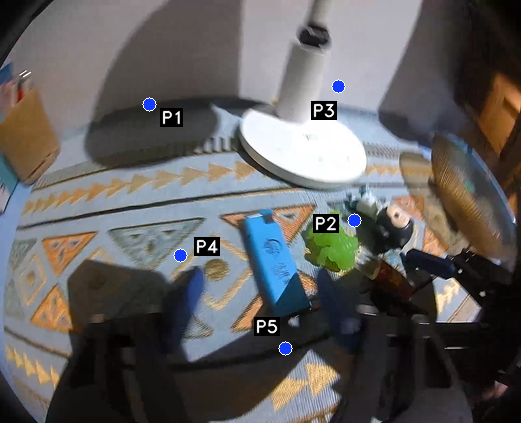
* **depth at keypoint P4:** 13.6 cm
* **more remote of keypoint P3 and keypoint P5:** Keypoint P3
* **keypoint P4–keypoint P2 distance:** 15.6 cm
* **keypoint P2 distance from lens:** 17.5 cm
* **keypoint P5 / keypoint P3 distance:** 35.3 cm
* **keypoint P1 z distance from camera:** 22.5 cm
